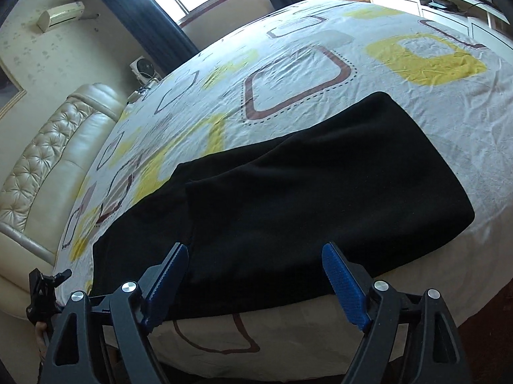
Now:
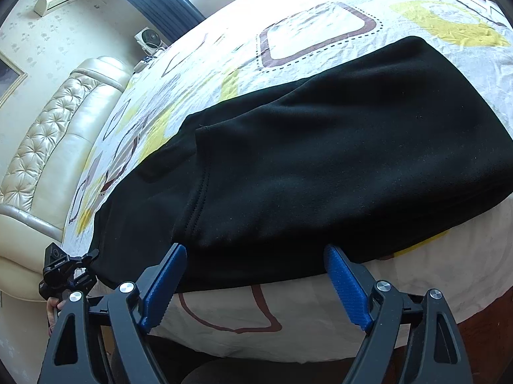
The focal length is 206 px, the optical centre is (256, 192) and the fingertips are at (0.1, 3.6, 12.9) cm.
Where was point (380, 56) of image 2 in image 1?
[344, 117]
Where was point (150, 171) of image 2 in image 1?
[145, 212]
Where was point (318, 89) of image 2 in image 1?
[288, 152]
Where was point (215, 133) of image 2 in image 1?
[202, 188]
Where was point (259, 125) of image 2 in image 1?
[238, 184]
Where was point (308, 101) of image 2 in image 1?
[280, 162]
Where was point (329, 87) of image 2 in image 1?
[297, 150]
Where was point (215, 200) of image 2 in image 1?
[203, 246]
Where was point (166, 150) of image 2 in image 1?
[159, 195]
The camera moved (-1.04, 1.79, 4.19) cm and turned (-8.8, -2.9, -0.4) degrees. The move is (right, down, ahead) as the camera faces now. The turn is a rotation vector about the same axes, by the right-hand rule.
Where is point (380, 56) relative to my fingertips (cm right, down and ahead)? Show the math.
In image 1: (344, 117)
Lens distortion: too large to triangulate
Depth by eye ≈ 12.7 cm
Right of the camera ≈ 11.0 cm
Down from the camera ≈ -12.2 cm
From the fingertips = (right, down, depth) − fingertips = (11.0, -12.2, 12.7) − (0.1, 3.6, 12.9) = (10.9, -15.8, -0.2) cm
Is that point where the fingertips would close? no
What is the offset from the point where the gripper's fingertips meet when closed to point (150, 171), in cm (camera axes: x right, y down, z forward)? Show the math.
In image 1: (145, 212)
Lens distortion: too large to triangulate
Depth by eye ≈ 28.4 cm
Right of the camera ≈ -16.4 cm
Down from the camera ≈ -3.3 cm
From the fingertips = (right, down, depth) − fingertips = (-16.4, -3.3, 28.4) − (0.1, 3.6, 12.9) = (-16.5, -6.9, 15.5) cm
Is that point where the fingertips would close? no
